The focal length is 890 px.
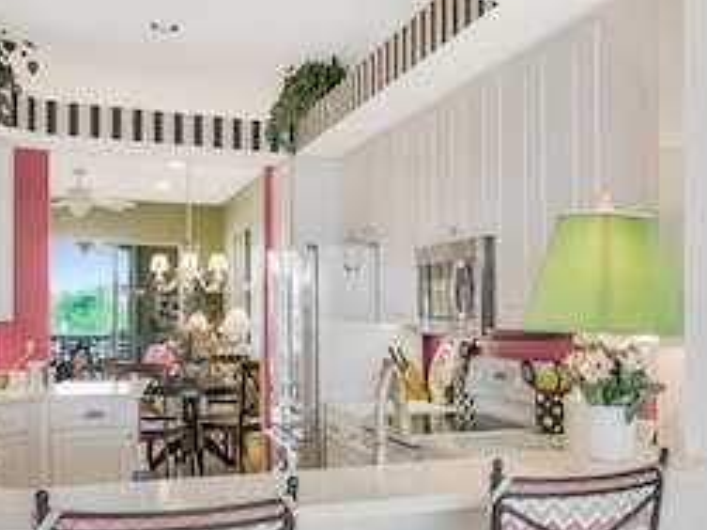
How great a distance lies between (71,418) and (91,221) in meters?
6.46

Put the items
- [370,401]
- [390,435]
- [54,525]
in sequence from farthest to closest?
1. [370,401]
2. [390,435]
3. [54,525]

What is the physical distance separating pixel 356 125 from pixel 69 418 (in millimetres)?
2346

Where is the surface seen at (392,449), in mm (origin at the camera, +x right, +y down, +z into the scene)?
(170, 762, 3693)

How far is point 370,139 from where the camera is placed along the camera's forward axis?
557cm

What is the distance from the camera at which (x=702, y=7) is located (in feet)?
7.47

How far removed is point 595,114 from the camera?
288 centimetres

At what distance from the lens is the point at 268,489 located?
2014mm

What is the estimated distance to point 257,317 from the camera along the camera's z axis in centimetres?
862

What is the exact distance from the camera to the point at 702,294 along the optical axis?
221cm

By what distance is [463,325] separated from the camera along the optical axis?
3.85 m

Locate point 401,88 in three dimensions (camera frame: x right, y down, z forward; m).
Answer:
(0.25, -0.83, 4.36)

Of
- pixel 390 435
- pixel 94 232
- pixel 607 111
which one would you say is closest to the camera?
pixel 607 111

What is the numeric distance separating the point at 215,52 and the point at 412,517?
3.60 m

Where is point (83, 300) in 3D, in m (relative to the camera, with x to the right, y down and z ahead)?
(-3.10, 0.46, 11.77)

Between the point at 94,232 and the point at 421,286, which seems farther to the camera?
the point at 94,232

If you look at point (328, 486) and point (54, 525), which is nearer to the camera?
point (54, 525)

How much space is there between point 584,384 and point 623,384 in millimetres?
104

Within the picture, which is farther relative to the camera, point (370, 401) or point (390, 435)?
point (370, 401)

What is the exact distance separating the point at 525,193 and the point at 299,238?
292cm

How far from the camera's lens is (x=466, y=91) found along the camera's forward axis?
410cm

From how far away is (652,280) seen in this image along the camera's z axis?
210cm

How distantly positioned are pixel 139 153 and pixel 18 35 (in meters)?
1.43
